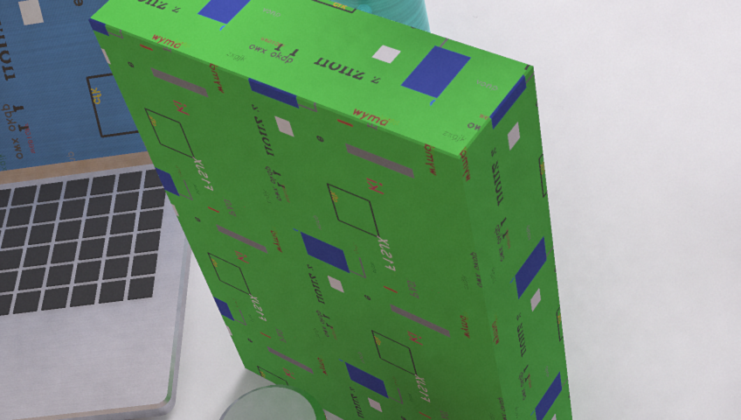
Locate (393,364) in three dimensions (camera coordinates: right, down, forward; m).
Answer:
(0.011, 0.076, 0.622)

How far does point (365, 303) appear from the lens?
59.1 cm

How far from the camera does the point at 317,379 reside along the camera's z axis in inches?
27.47

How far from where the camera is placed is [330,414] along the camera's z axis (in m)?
0.724

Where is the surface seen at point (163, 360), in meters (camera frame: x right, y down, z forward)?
(-0.124, 0.090, 0.755)

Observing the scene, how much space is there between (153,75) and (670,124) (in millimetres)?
398

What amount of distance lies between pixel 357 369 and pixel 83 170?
313mm

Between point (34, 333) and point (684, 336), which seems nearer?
point (684, 336)

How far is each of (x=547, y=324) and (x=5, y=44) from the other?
447mm

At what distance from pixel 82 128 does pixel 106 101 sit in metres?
0.027

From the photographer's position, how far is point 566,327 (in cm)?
73.4

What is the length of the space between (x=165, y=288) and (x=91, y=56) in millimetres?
171

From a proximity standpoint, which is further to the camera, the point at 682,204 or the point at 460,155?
the point at 682,204

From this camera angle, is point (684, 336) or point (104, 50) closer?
point (104, 50)

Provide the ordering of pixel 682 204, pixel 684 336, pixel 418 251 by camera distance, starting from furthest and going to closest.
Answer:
pixel 682 204 → pixel 684 336 → pixel 418 251

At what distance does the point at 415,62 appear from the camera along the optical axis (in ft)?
1.624

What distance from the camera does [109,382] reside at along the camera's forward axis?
75.2 centimetres

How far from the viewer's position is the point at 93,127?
0.862 m

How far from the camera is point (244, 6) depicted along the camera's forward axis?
537mm

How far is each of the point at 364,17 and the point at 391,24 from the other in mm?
13

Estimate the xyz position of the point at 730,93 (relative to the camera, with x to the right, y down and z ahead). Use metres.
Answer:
(0.238, -0.077, 0.832)

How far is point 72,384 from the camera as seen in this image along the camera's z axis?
75.6 centimetres

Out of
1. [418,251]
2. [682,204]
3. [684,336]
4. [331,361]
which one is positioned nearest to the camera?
[418,251]
